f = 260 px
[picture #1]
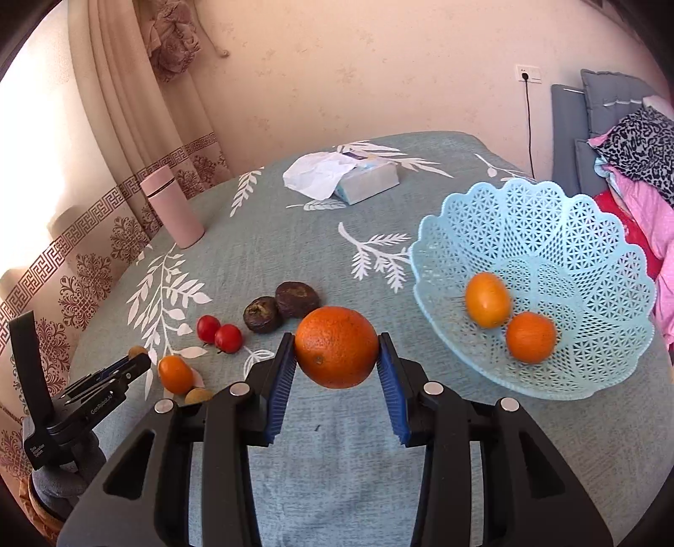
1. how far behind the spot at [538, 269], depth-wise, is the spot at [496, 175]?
5.6 in
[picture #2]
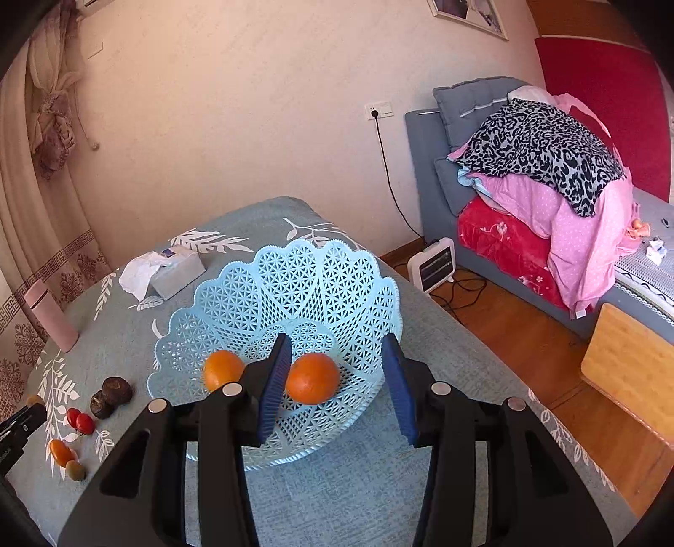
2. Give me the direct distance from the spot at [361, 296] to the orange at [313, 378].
3.2 in
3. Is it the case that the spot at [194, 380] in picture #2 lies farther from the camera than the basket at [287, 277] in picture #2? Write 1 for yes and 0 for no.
0
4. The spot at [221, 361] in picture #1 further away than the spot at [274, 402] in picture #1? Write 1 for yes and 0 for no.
1
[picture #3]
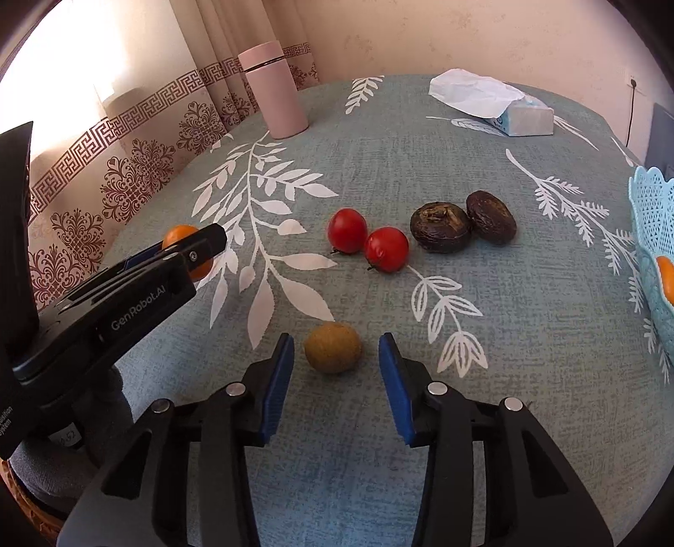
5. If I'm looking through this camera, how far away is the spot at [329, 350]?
4.6 in
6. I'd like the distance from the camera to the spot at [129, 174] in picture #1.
19.2 in
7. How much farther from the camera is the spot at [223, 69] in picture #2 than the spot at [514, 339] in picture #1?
25.5 in
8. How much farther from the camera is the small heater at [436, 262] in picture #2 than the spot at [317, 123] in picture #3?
34.6 in
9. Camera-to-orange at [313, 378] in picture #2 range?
6.2 in
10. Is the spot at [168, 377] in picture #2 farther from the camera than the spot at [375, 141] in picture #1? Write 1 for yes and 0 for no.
0
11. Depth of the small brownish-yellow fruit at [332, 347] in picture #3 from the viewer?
4.6 in
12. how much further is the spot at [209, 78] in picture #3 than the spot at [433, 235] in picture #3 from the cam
10.1 in
